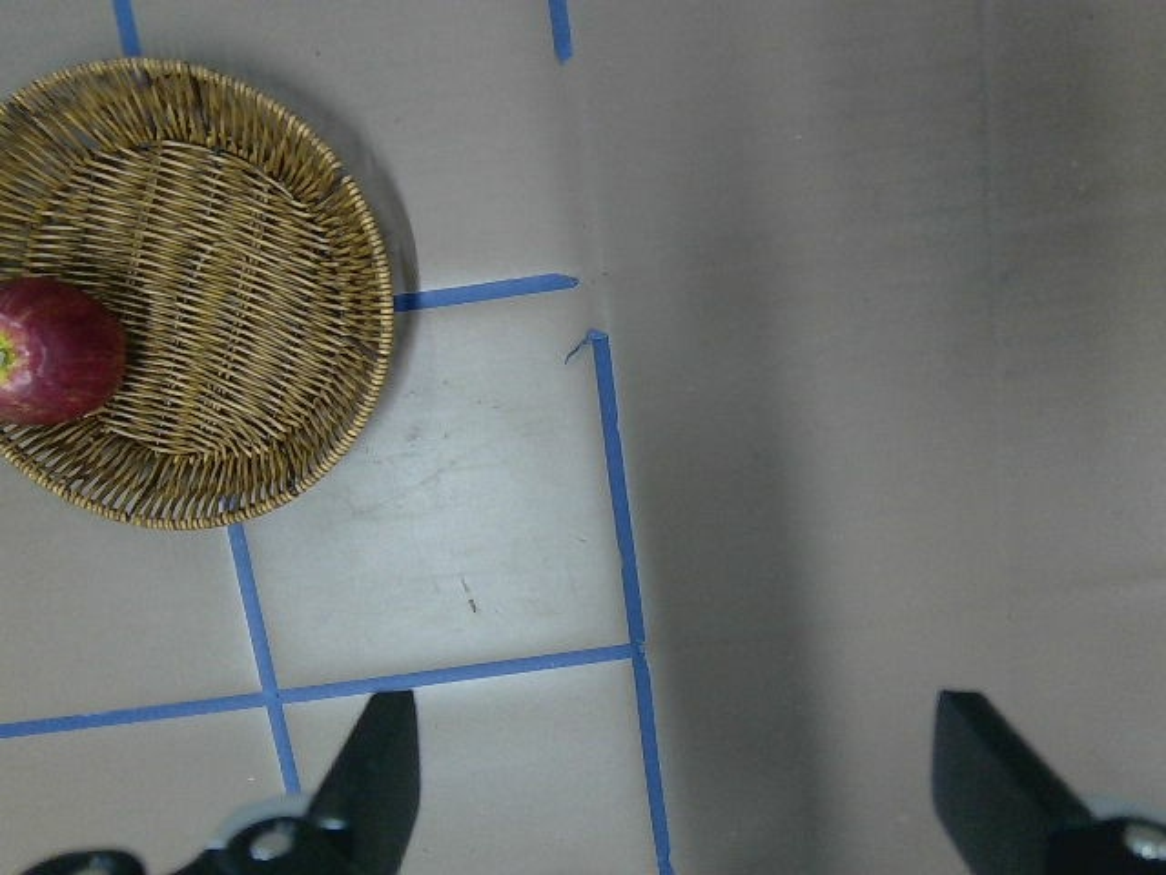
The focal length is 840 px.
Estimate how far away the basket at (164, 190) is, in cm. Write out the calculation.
Physical size ≈ 24.7 cm
Edge pixels: (196, 66), (196, 527)
Size in pixels = 527 - 66 = 461 px
Distance = focal length × physical size / size in pixels = 840 × 24.7 / 461 = 45.0 cm
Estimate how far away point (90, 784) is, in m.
0.550
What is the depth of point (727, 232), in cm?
49.3
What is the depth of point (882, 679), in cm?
54.8
